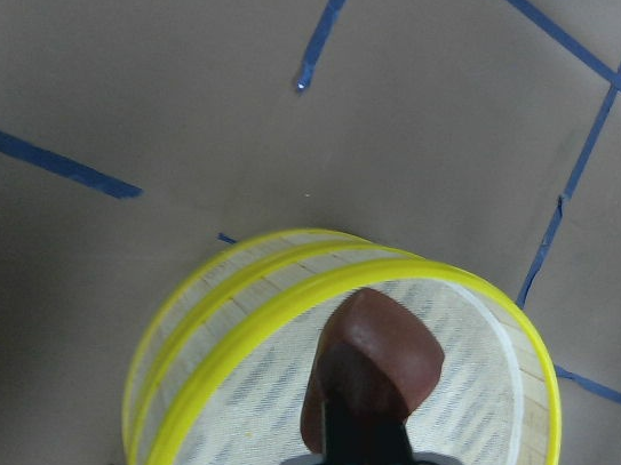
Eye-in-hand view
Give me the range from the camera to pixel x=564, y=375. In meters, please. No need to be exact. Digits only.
0.45
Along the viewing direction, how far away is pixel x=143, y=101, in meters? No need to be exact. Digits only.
0.30
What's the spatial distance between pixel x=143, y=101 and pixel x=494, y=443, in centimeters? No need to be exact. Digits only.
29
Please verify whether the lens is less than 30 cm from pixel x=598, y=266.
No
